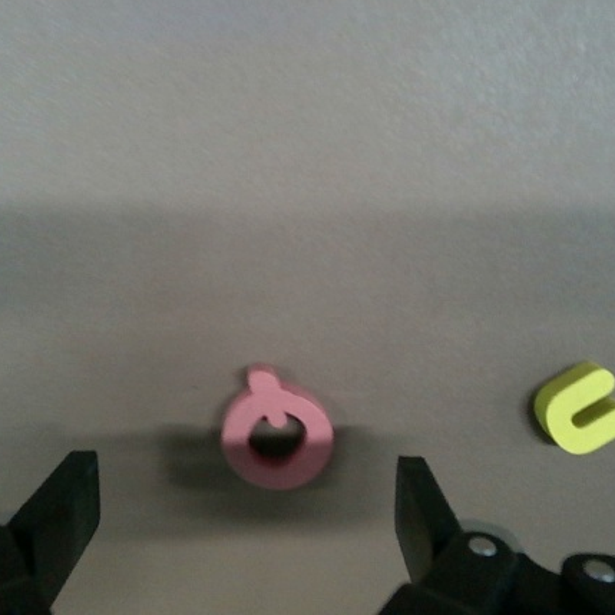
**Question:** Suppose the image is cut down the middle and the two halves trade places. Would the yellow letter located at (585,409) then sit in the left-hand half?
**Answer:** Yes.

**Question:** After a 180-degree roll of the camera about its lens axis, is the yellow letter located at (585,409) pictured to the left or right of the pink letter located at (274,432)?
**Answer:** Left.

